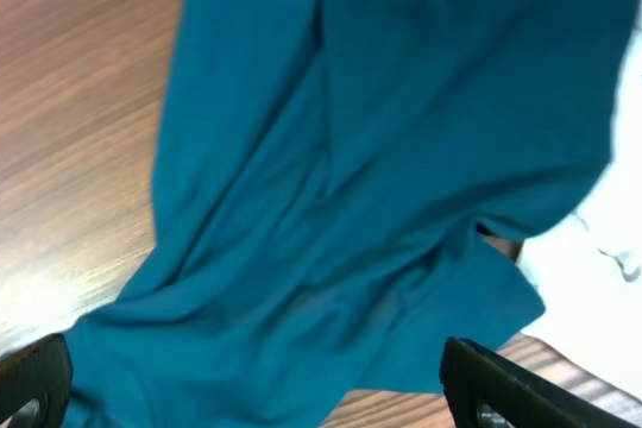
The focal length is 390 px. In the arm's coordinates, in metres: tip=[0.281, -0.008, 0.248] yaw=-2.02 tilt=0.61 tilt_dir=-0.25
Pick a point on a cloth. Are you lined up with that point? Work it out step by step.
Cloth: at (382, 123)
Where the gripper would land if it went straight down: (305, 300)
Offset right in the picture ~ 0.074 m
Offset up in the picture ~ 0.162 m
Picture right, in the arm's axes = (cos(yaw), sin(yaw)) = (cos(-2.02), sin(-2.02)) = (-0.434, -0.901)
Picture up, in the arm's axes = (-sin(yaw), cos(yaw)) = (0.901, -0.434)
Move = offset right * picture right + offset up * picture up = 0.074 * (-0.434, -0.901) + 0.162 * (0.901, -0.434) = (0.114, -0.137) m
Goal = tip + move = (0.281, -0.008) + (0.114, -0.137) = (0.395, -0.145) m
Distance to move = sqrt(0.114**2 + (-0.137)**2) = 0.178 m
Lined up (within 0.02 m)? 0.178 >= 0.02, so no
